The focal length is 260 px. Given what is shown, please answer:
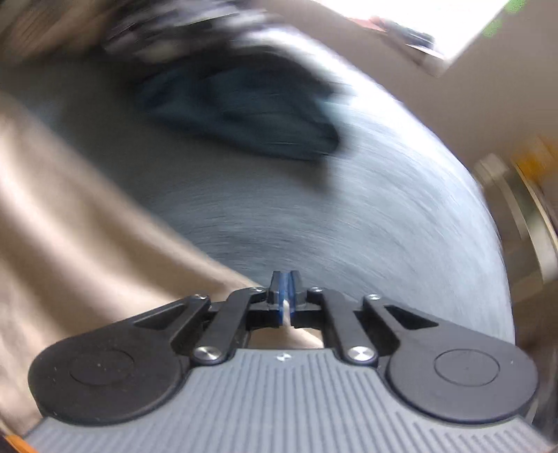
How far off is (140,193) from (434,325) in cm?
20.1

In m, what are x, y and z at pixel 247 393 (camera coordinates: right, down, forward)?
(-0.008, 0.033, 0.045)

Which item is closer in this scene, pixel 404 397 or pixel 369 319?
pixel 404 397

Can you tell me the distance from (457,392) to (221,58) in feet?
0.886

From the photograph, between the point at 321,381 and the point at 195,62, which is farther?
the point at 195,62

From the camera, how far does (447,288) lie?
0.259 metres

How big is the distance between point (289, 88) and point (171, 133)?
4.86 inches

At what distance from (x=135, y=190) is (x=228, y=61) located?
144mm

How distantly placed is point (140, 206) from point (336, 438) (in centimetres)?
18.8

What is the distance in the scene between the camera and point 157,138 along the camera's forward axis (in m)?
0.214

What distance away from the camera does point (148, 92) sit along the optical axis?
200mm

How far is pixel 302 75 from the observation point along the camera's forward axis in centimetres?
22.2

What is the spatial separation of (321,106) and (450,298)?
10.26 inches

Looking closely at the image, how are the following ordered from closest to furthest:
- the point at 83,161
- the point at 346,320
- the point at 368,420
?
the point at 368,420
the point at 346,320
the point at 83,161

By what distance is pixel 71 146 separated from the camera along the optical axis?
0.164 m

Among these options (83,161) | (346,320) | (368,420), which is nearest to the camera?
(368,420)

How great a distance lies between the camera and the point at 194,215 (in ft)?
0.621

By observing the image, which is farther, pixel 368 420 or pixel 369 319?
pixel 369 319

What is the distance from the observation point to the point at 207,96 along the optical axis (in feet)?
0.724

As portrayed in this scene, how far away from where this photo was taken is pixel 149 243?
0.472ft

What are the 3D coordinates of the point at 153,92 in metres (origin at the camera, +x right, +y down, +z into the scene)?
(-0.127, -0.132, 0.202)

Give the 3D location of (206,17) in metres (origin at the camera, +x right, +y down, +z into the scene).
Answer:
(-0.075, -0.203, 0.178)

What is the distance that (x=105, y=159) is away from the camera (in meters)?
0.177
